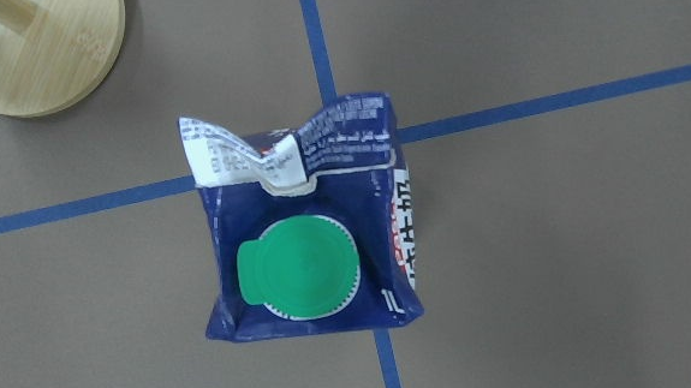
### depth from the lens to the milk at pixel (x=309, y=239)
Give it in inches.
Looks like 7in.

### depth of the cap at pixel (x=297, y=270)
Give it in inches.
Looks like 7in.

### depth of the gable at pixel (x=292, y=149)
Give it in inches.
Looks like 6in.

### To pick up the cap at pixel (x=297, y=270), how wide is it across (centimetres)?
4cm wide.

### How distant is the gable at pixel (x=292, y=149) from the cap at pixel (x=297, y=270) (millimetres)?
36mm or so.

